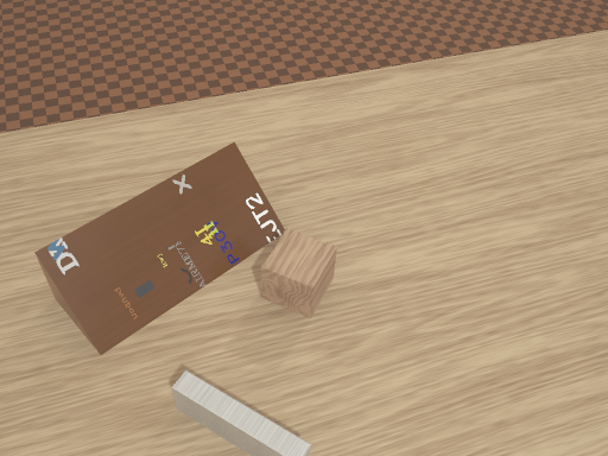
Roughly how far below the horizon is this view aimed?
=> about 49°
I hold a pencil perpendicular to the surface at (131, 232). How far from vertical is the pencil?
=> about 41°
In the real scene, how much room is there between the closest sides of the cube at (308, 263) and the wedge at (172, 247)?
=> about 2 cm
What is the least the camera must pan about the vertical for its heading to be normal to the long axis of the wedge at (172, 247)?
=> about 43°
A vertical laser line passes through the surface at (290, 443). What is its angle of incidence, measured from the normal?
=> about 0°
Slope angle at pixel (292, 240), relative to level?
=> about 0°
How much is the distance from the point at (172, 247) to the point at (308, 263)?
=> about 10 cm
